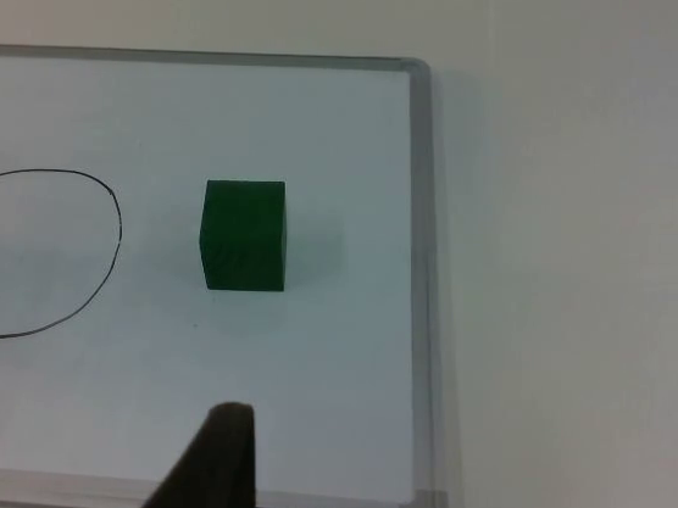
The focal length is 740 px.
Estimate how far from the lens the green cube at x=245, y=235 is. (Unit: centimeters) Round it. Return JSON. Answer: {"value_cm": 43}
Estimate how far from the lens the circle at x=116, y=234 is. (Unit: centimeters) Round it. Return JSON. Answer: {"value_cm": 50}
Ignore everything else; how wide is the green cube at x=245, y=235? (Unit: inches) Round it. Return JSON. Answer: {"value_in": 2}
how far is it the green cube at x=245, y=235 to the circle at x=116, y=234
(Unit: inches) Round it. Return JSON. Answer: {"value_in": 5}
